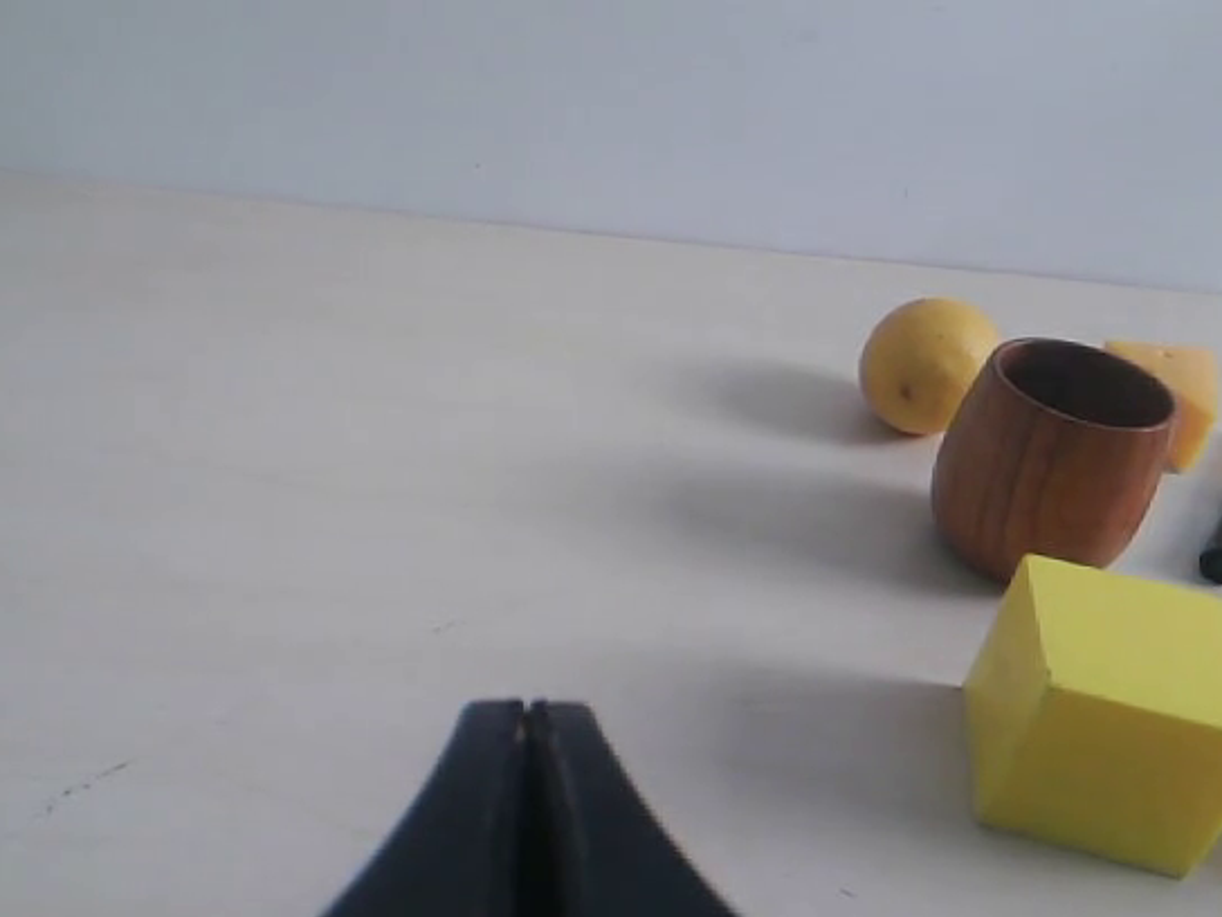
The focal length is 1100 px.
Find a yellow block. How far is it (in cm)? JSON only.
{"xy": [1113, 711], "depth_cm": 29.1}
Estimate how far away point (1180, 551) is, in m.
0.448
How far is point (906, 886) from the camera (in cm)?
30.6
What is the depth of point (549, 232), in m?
0.672
